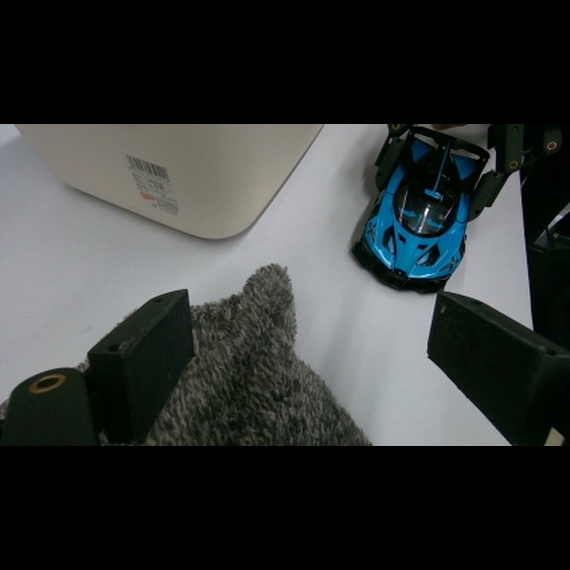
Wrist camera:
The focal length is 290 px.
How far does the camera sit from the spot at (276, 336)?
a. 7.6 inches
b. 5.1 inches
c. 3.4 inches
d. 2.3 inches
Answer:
b. 5.1 inches
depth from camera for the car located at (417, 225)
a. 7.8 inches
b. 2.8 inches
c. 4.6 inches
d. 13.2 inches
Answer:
a. 7.8 inches
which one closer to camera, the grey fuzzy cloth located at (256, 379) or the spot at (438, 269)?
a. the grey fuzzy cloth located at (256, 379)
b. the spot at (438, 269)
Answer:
a. the grey fuzzy cloth located at (256, 379)
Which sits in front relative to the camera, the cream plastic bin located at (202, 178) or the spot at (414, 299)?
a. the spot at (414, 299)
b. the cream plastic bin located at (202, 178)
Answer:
b. the cream plastic bin located at (202, 178)
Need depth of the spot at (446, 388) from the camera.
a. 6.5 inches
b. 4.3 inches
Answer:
a. 6.5 inches
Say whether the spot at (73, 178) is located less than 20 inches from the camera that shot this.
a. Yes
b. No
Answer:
a. Yes
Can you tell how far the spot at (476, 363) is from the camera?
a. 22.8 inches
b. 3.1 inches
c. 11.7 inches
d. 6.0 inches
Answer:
b. 3.1 inches
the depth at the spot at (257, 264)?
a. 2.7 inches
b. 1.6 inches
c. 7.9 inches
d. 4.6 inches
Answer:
c. 7.9 inches
